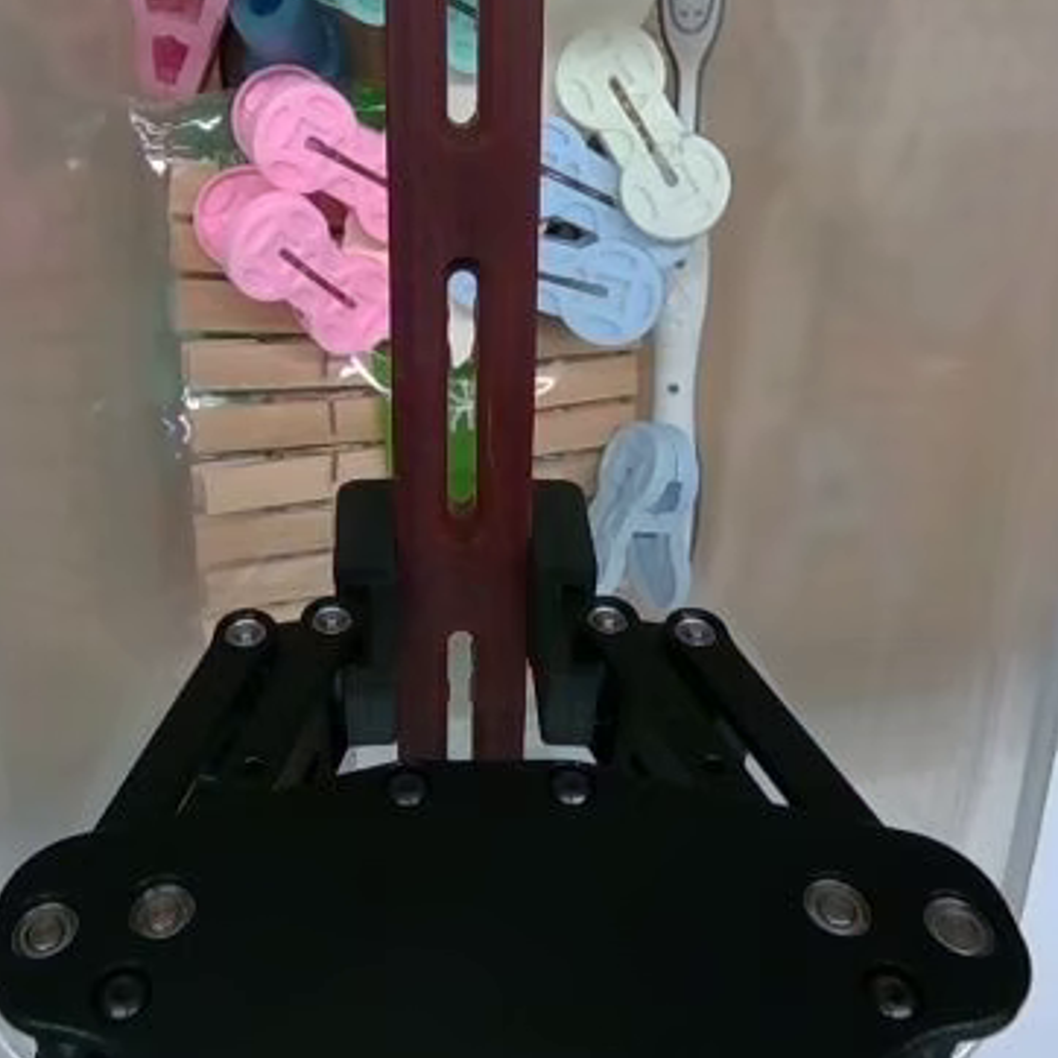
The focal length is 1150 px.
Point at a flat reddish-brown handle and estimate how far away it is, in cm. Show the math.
Location: (466, 138)
Endpoints: (390, 227), (536, 227)
Size in the image = 536 − 390 = 146 px
Real size ≈ 1.9 cm
Depth = focal length × real size ÷ size in the image = 1150 × 1.9 ÷ 146 = 15.0 cm
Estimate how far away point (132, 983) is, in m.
0.105
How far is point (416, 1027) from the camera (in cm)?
9.8
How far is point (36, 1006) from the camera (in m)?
0.101
